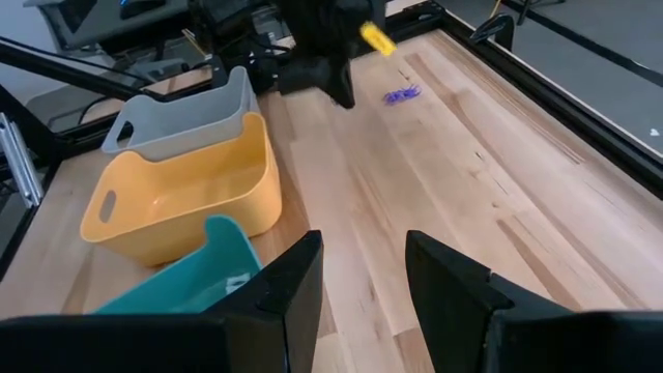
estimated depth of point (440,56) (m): 0.54
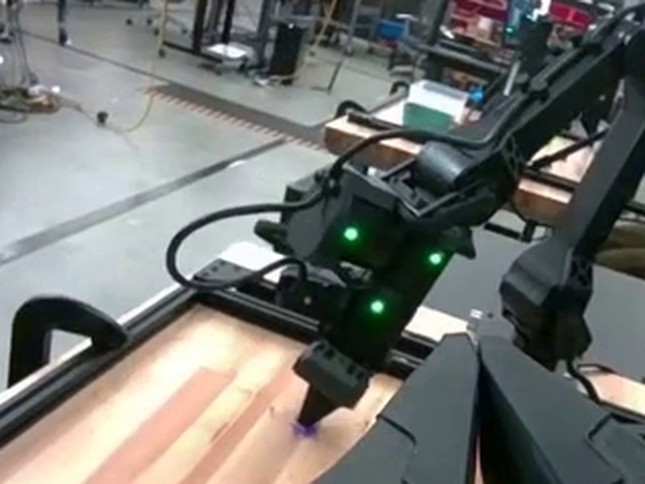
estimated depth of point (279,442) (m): 0.57
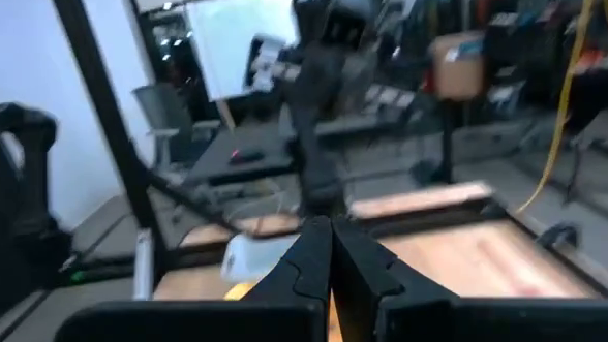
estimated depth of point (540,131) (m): 3.04
